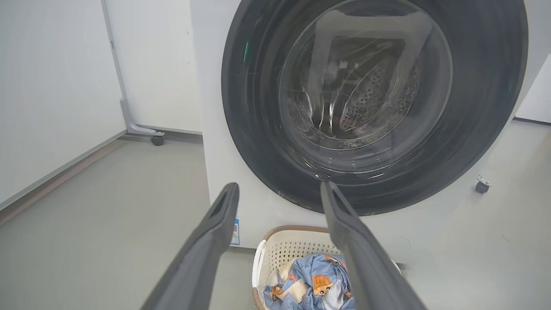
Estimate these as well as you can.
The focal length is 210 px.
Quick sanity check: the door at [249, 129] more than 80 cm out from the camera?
no
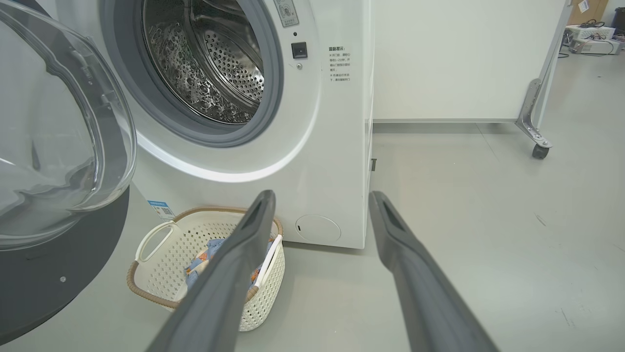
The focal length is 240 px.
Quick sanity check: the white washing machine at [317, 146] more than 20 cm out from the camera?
yes
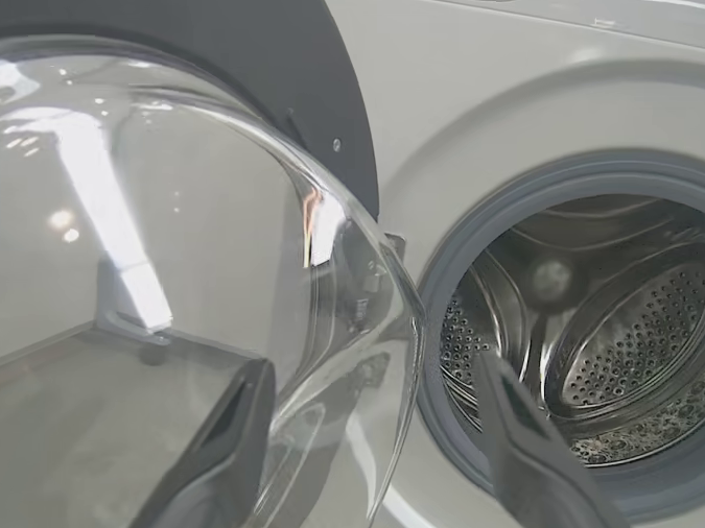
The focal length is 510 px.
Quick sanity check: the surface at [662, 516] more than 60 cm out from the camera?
no
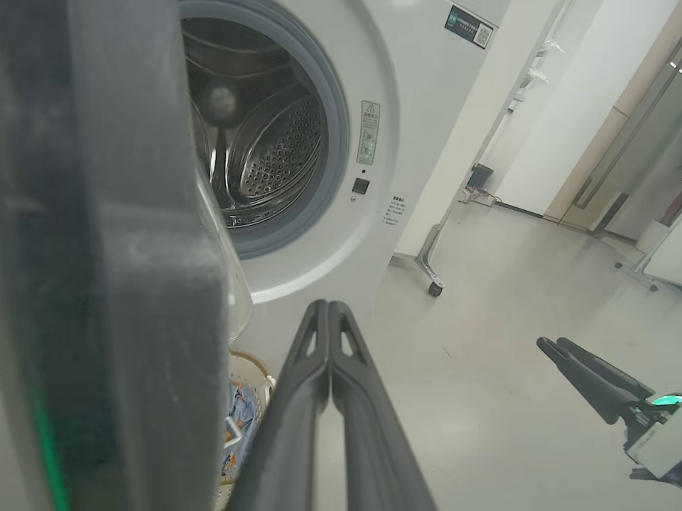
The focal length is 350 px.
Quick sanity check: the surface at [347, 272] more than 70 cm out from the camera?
no
